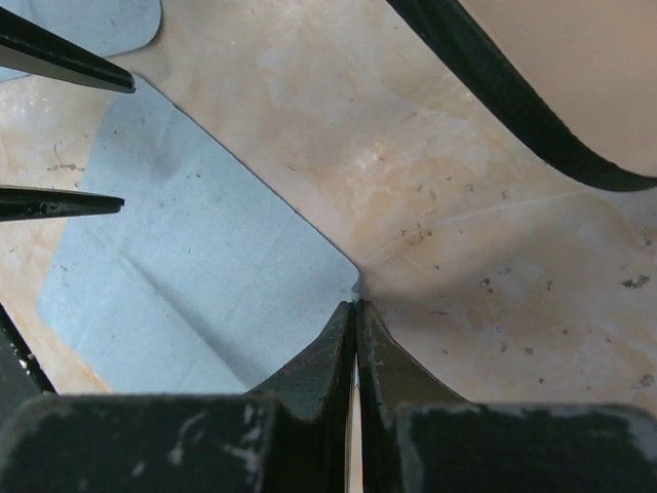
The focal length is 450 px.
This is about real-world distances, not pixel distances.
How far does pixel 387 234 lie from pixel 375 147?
2.8 cm

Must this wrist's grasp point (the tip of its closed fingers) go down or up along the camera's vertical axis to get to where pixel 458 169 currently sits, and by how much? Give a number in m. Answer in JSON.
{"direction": "up", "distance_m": 0.044}

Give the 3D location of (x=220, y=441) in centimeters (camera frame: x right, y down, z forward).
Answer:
(-0.8, 1.4, 3.2)

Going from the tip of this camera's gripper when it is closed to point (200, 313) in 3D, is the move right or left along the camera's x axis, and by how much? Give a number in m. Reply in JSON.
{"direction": "left", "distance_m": 0.061}

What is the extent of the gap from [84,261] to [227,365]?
8.2 cm

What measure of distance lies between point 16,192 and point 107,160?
6.3 cm

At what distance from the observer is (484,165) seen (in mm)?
124

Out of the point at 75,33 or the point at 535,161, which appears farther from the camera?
the point at 75,33

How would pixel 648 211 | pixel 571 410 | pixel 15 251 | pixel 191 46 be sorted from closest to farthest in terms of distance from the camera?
1. pixel 571 410
2. pixel 648 211
3. pixel 191 46
4. pixel 15 251

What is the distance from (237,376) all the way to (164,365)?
38 mm

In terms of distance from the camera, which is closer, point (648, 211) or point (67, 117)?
point (648, 211)

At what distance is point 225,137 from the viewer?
0.159 m

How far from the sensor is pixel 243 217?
0.537 feet

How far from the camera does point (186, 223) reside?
17.6cm

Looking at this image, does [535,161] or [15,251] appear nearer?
[535,161]

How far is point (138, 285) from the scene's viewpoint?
0.640 ft

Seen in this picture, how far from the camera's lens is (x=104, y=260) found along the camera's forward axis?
200mm

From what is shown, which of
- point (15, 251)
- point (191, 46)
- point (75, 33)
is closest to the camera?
point (191, 46)

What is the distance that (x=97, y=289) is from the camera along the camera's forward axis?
8.16 inches

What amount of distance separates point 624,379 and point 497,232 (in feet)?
0.184

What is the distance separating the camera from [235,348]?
0.591 feet

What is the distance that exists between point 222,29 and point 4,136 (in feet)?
0.411

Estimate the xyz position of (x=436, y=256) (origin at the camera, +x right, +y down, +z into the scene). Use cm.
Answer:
(3.4, 0.3, 13.6)

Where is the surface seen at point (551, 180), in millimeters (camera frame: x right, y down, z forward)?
(61, -18, 117)

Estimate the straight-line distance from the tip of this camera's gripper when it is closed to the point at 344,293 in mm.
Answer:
8

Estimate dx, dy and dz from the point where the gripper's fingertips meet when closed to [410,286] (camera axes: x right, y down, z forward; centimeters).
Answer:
(1.7, -0.9, -0.7)

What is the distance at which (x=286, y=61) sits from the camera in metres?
0.143
